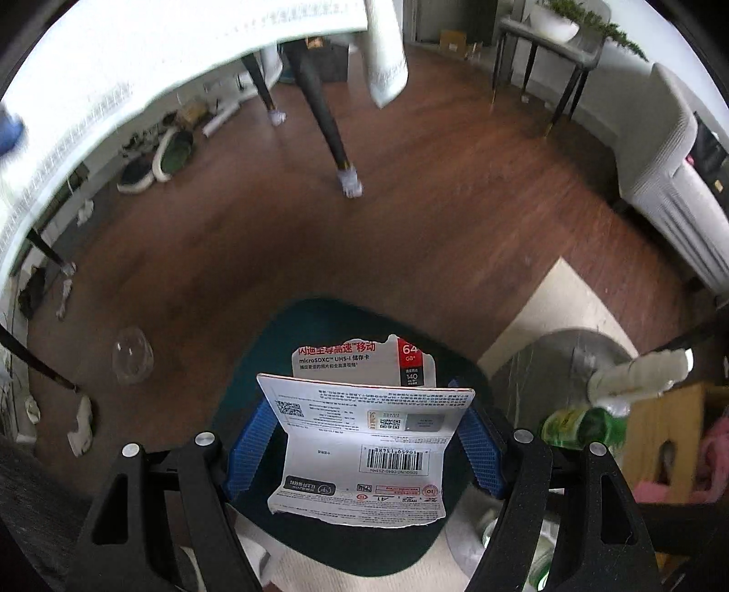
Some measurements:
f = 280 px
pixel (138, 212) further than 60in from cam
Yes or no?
No.
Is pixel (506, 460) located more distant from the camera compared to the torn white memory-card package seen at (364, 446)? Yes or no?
No.
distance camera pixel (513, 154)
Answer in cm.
74.4
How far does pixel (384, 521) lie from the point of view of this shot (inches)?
3.6
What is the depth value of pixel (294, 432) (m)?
0.110
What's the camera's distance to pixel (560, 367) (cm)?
35.6
